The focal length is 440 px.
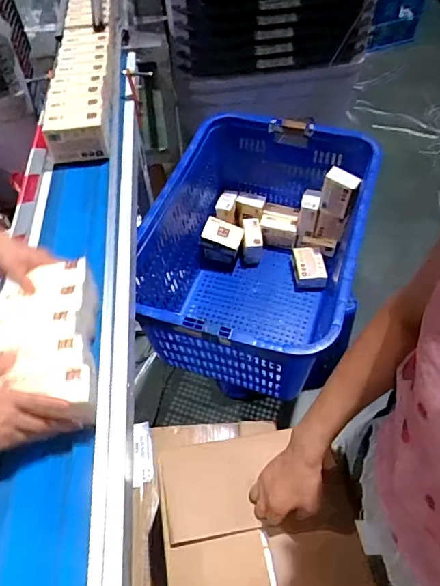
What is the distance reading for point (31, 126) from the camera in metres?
1.763

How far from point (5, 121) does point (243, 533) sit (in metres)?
1.743

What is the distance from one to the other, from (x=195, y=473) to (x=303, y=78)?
1.174m

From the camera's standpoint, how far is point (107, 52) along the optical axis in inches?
41.89

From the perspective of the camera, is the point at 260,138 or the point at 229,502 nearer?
the point at 229,502

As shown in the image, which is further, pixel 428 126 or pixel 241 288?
pixel 428 126

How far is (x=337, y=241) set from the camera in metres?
1.262

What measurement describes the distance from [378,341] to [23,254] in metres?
0.507

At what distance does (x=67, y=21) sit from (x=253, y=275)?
0.847 m

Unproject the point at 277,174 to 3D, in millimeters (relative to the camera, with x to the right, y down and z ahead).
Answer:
(166, -346, 1290)

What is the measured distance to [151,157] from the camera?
1.539 meters

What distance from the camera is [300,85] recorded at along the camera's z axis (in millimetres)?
1365

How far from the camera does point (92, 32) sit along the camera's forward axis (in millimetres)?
1119

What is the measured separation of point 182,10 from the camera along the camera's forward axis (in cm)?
124.8

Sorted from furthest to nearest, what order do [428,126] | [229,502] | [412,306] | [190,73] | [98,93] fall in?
[428,126]
[190,73]
[98,93]
[229,502]
[412,306]

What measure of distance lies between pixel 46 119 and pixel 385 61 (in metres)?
1.830

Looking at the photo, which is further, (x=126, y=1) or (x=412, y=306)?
(x=126, y=1)

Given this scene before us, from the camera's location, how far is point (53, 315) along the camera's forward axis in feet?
2.010

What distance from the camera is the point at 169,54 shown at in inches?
51.36

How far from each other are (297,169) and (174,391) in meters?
0.816

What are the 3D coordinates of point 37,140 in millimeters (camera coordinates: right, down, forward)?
(-381, -320, 926)

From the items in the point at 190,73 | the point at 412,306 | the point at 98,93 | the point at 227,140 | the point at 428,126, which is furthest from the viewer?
the point at 428,126

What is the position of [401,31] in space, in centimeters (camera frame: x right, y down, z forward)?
(81.3, -117.2, 198.4)
